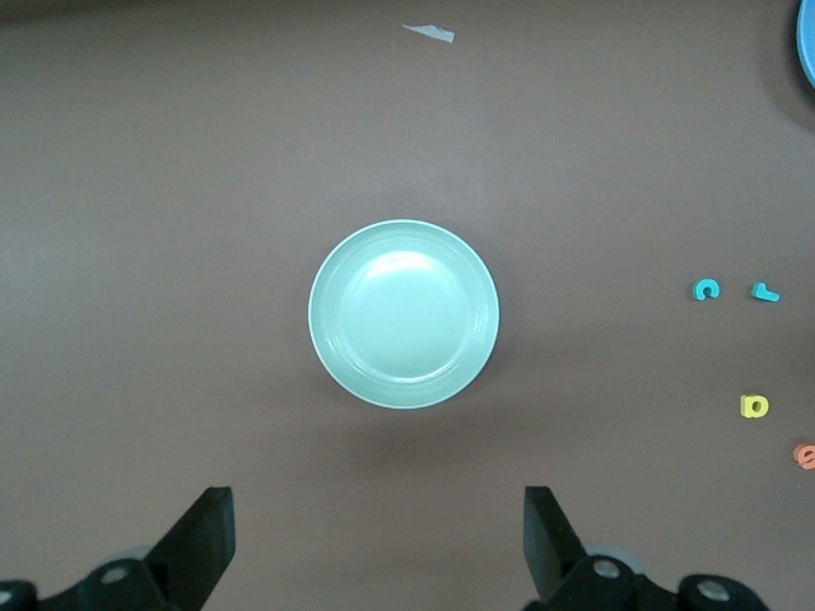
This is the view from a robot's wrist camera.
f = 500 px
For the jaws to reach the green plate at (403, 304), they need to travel 0.0 inches to the right, 1.4 inches up and 14.5 inches forward.
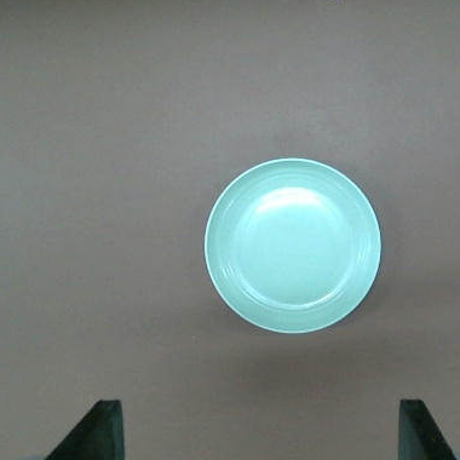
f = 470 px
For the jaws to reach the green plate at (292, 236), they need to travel 0.4 inches to the right, 1.0 inches up and 15.1 inches forward.
